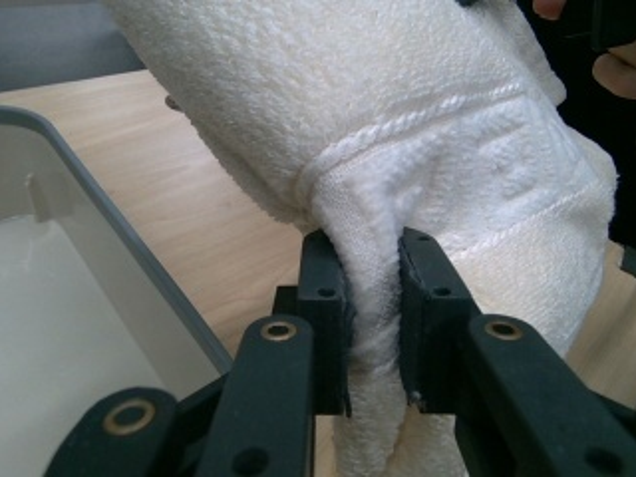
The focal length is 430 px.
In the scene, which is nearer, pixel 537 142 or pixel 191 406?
pixel 191 406

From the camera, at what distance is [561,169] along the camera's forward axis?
0.416ft

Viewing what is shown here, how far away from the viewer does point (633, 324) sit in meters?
0.36

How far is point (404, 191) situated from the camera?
10.0 centimetres

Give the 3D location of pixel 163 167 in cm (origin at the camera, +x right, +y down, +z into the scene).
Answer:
(-14.2, -6.5, 39.9)

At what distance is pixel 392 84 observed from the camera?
95 mm

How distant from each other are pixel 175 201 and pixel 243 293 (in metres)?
0.11

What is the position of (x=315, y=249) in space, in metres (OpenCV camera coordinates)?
(-0.001, 0.002, 0.096)

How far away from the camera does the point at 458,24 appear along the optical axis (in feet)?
0.36

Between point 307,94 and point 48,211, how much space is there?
301 millimetres

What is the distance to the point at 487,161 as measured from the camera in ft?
0.38

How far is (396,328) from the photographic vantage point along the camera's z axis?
92mm

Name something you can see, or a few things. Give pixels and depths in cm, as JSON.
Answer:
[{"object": "cloth", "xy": [418, 150], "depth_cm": 9.8}, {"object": "tray", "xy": [22, 261], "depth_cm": 29.4}]

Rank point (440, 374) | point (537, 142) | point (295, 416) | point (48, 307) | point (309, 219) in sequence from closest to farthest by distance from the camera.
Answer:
1. point (295, 416)
2. point (440, 374)
3. point (309, 219)
4. point (537, 142)
5. point (48, 307)

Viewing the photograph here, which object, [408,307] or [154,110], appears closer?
[408,307]

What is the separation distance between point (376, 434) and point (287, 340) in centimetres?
4.0

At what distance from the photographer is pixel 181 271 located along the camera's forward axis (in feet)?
1.05

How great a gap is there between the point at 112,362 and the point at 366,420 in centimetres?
21.5
